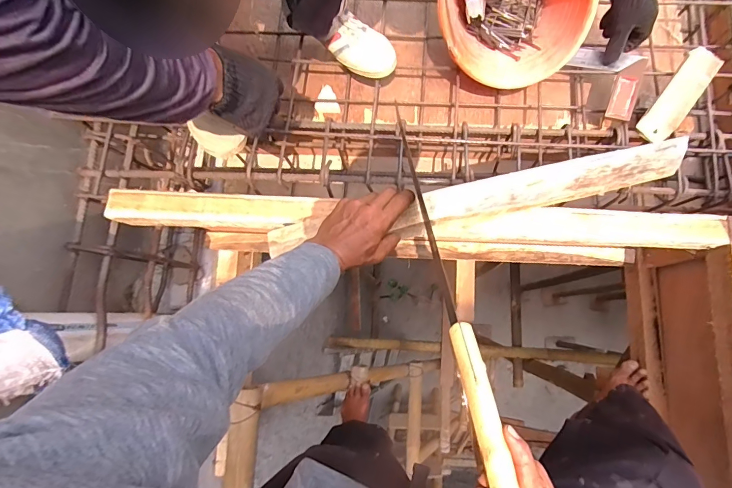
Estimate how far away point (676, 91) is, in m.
0.630
